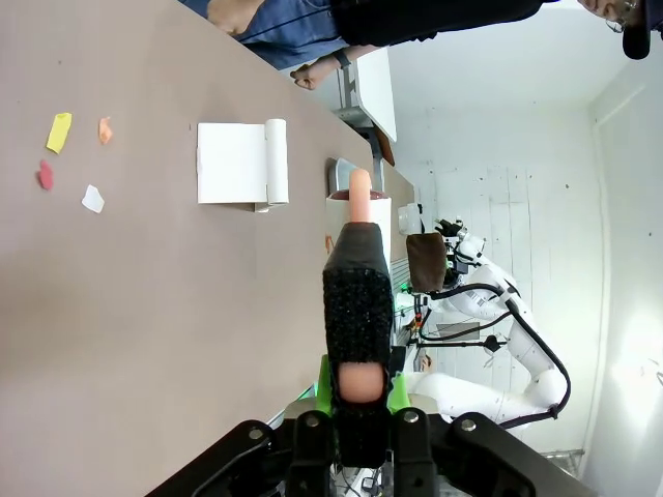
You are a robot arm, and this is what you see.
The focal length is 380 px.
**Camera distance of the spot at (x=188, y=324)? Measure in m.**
0.41

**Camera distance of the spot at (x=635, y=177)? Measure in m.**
2.42

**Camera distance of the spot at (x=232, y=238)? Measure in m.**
0.50

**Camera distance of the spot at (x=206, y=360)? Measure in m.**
0.43

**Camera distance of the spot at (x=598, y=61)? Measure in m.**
2.31

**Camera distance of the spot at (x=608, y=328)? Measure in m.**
3.11

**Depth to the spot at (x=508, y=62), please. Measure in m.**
2.75

